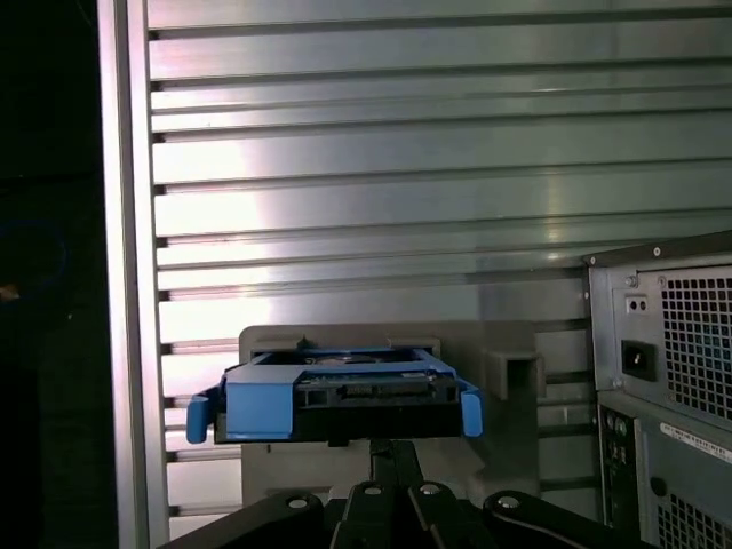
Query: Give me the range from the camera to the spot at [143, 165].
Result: 338 mm
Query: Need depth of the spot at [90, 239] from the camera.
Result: 1115 mm
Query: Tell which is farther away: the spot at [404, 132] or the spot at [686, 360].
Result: the spot at [404, 132]
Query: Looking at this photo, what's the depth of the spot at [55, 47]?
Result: 1150 mm
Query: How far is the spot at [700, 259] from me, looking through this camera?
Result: 241 mm
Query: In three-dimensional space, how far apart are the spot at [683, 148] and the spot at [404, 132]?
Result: 218 mm
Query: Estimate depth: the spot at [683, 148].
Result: 348 mm
